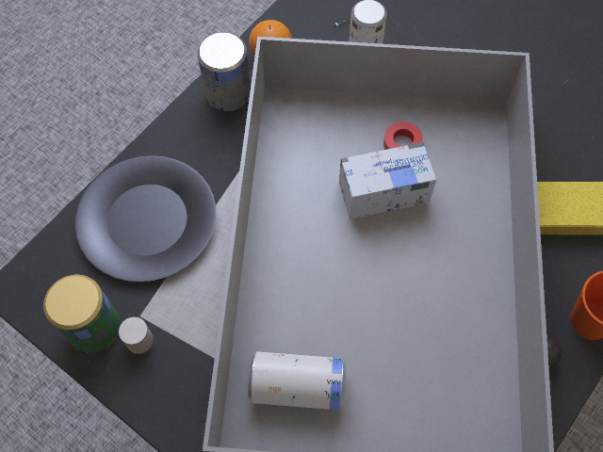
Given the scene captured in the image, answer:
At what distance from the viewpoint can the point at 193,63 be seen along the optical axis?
229.2 cm

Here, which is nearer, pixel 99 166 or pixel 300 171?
pixel 300 171

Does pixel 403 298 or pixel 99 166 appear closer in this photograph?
pixel 403 298

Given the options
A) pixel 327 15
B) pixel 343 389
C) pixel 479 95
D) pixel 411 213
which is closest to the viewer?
pixel 343 389

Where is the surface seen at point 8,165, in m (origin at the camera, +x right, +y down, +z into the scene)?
(-0.829, -0.172, 2.141)

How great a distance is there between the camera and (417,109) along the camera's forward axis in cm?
120.8

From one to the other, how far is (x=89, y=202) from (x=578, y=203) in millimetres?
718

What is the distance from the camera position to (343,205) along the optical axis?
1.134m

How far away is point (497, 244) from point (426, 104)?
10.29 inches

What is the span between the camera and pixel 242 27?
7.714ft

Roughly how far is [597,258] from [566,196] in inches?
3.95

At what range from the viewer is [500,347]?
40.86 inches

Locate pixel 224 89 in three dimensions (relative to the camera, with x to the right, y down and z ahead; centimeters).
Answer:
(-11.7, -20.7, 115.5)

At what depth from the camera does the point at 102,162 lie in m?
2.143

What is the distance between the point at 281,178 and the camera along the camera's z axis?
45.47 inches

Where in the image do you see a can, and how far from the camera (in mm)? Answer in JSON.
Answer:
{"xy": [224, 71], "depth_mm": 1115}

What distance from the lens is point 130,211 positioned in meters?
1.130

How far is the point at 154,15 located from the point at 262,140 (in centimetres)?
136.1
